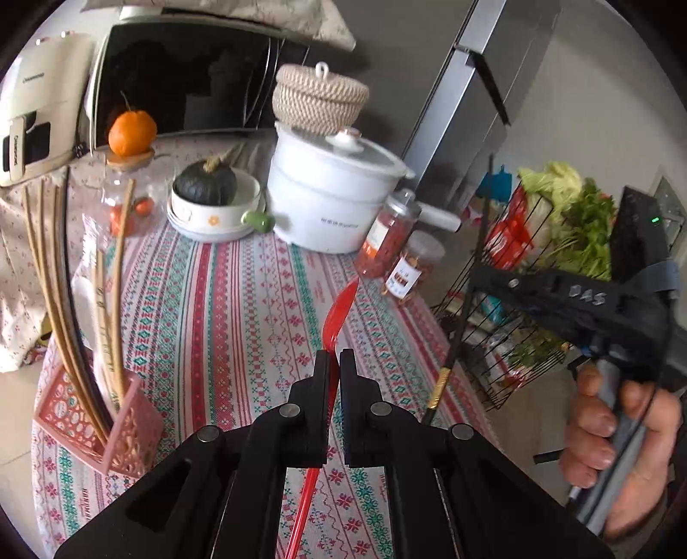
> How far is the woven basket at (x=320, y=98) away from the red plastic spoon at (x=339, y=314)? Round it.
Looks like 38 centimetres.
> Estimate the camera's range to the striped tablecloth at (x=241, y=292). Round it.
It's roughly 35 centimetres from the lens.
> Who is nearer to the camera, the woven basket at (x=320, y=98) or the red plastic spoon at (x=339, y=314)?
That's the red plastic spoon.
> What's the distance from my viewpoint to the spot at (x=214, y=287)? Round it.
The spot at (x=214, y=287) sits about 33 centimetres away.
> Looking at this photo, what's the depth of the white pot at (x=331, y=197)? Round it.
37 centimetres, roughly.
